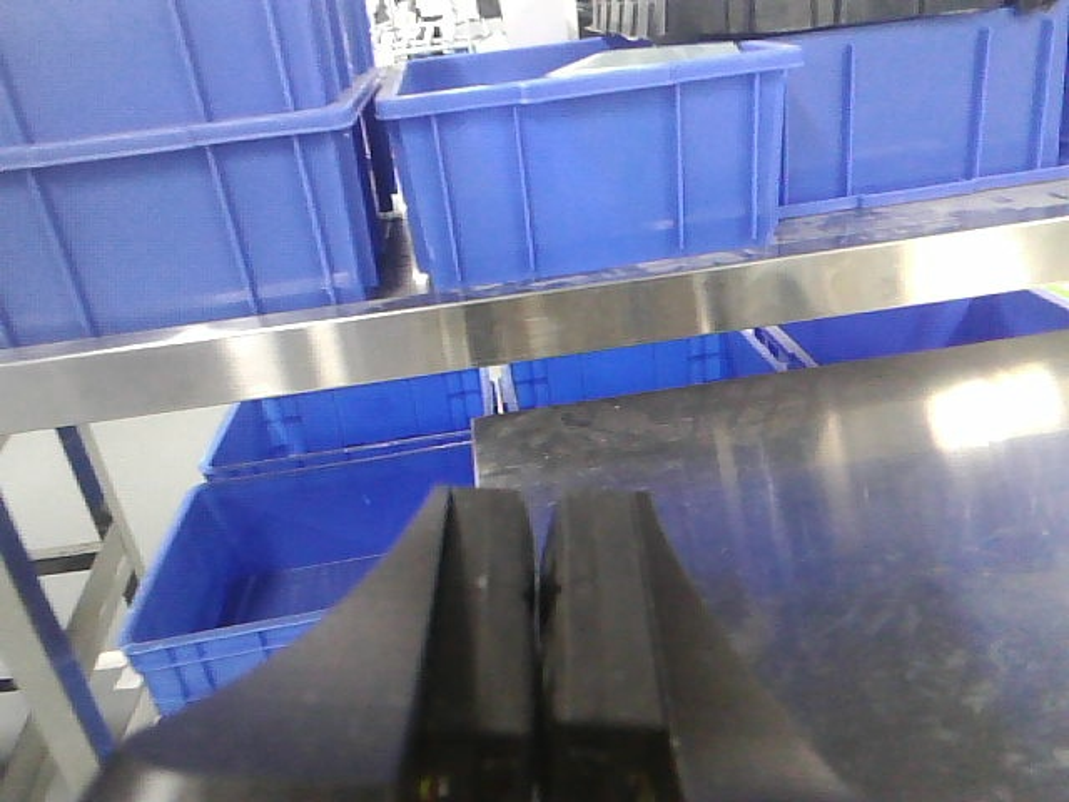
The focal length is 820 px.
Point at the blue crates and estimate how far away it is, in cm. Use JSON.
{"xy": [585, 151], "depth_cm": 68.0}
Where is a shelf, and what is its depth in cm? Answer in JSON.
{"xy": [668, 308], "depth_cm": 67.2}
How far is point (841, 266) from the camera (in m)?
0.670
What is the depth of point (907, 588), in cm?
44.6
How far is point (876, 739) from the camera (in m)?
0.365
